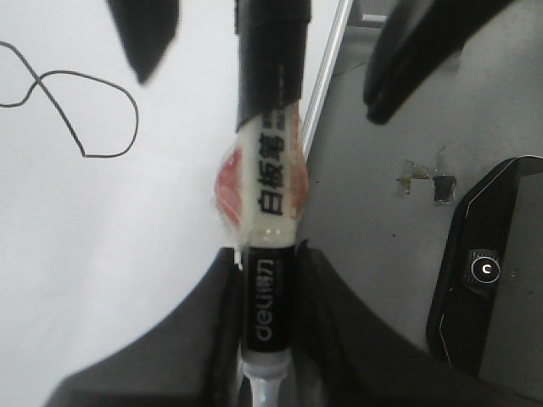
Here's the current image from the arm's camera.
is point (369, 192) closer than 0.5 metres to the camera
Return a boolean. False
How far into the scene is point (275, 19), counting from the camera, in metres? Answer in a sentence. Seen from the camera, point (275, 19) lies at a depth of 0.100 metres.
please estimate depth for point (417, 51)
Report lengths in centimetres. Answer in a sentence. From the lens, point (417, 51) is about 8.2 centimetres away.
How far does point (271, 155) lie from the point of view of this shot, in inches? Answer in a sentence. In this image, the depth of point (271, 155) is roughly 4.2 inches.
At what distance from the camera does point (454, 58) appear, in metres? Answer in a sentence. The distance between the lens and point (454, 58) is 1.156 metres.
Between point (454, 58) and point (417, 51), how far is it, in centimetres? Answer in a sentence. A straight line from point (417, 51) to point (454, 58) would be 121.7 centimetres long.
